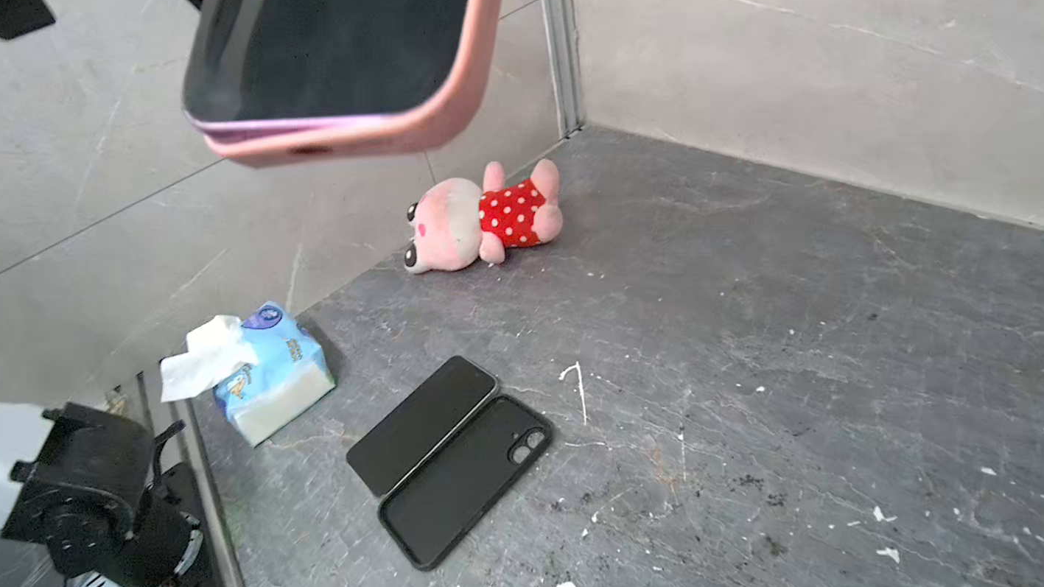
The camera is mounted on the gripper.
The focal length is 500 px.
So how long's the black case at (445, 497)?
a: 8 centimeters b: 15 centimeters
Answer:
b
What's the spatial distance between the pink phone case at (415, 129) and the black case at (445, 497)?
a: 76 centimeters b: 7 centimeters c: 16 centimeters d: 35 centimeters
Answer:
d
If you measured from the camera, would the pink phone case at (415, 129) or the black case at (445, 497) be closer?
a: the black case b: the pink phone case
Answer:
b
